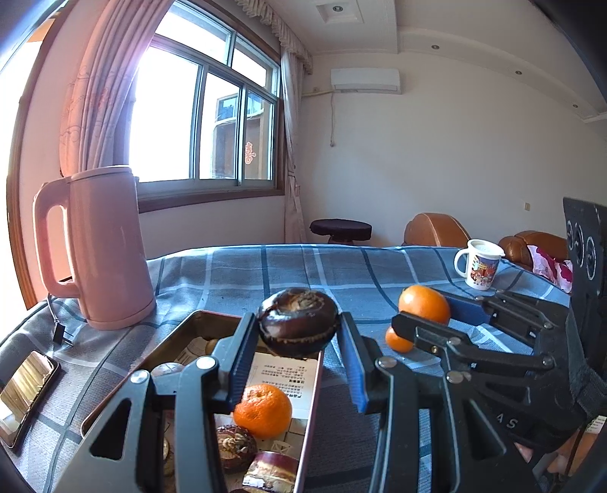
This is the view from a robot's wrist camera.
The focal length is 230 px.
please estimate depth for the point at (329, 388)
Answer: 201 mm
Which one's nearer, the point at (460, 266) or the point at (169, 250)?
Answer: The point at (460, 266)
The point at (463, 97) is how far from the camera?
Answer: 1610 mm
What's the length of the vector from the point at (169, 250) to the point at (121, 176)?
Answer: 1033 mm
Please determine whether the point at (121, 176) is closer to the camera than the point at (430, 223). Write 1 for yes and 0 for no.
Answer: 1
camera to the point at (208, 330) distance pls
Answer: 254 mm
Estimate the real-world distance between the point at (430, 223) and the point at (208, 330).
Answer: 1496 mm
